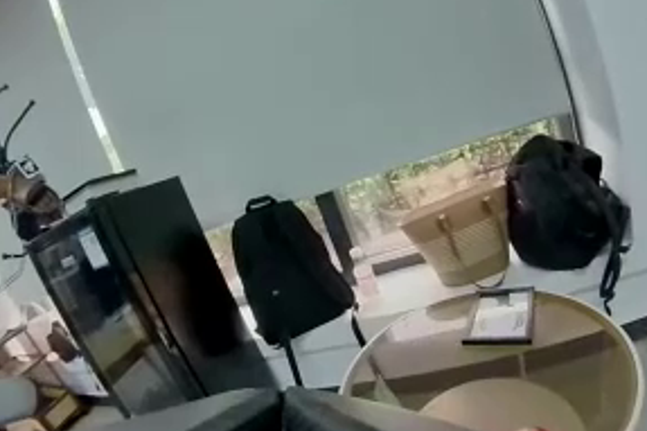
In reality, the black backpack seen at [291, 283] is 0.34 metres wide.
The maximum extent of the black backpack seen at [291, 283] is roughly 0.49 metres.
